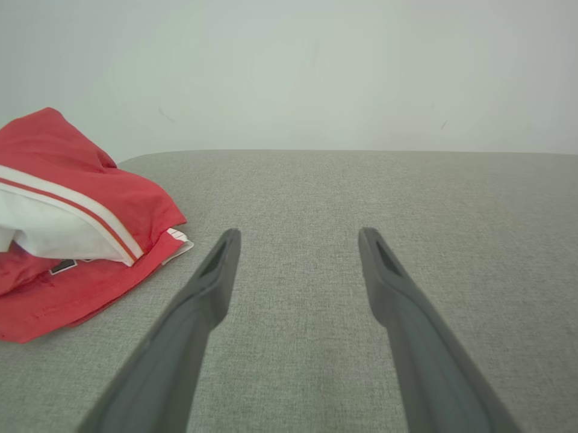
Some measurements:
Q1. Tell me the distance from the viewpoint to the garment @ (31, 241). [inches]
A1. approx. 7.4 inches

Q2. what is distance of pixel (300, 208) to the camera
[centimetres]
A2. approx. 30.1 centimetres

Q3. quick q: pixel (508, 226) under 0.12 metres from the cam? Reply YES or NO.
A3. NO

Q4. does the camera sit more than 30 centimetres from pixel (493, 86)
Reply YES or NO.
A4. YES

